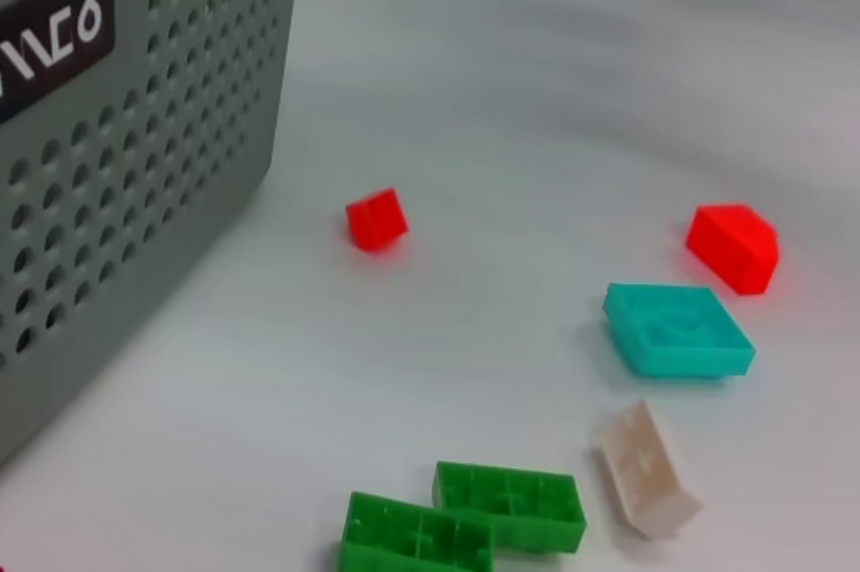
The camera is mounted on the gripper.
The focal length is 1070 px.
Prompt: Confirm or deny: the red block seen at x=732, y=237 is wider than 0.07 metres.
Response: No.

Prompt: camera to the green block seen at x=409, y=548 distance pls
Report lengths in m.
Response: 0.230 metres.

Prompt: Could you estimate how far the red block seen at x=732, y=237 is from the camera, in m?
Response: 0.351 metres.

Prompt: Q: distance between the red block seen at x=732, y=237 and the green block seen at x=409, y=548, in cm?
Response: 18.2 centimetres.

